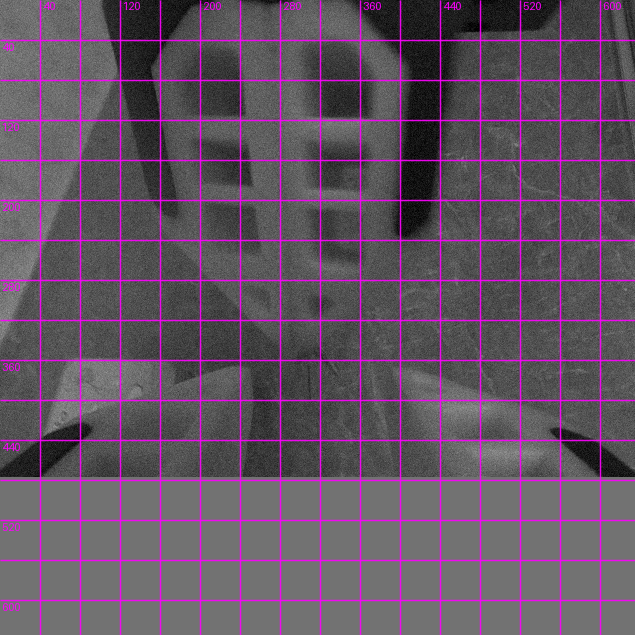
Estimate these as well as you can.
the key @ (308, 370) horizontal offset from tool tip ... left 0.8 cm
